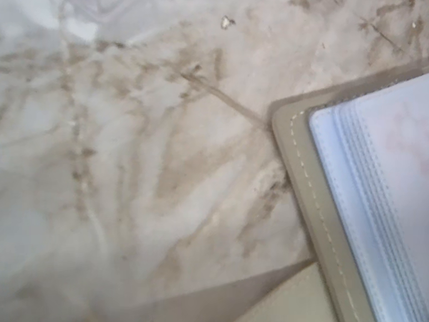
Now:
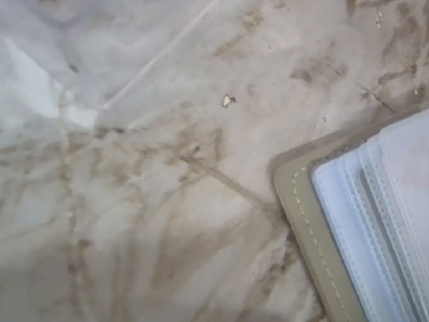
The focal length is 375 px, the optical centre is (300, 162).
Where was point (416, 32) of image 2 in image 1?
out of view
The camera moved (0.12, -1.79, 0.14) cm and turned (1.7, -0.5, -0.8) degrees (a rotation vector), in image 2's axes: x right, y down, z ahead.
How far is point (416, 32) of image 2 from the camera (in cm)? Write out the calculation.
In image 1: out of view, so can't triangulate
Depth by eye ≈ 14.0 cm
